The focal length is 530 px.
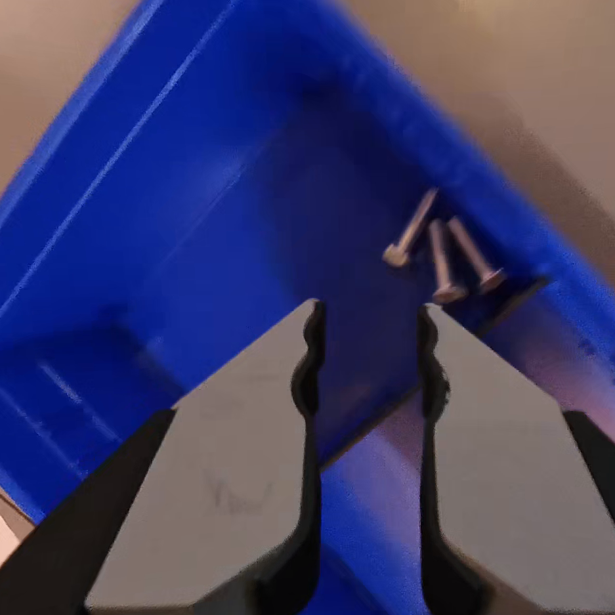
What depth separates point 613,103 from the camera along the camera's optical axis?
22.1 centimetres

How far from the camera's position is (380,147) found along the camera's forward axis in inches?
10.01

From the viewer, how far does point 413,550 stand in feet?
0.89

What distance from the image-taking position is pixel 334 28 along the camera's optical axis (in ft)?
0.54

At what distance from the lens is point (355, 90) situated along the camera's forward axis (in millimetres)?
247

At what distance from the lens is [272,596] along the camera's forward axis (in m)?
0.07

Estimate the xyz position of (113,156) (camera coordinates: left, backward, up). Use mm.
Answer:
(69, -215, 54)

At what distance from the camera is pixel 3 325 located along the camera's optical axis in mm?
247

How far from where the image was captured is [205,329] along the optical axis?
29.7 cm

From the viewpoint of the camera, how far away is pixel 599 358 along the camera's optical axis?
230 mm
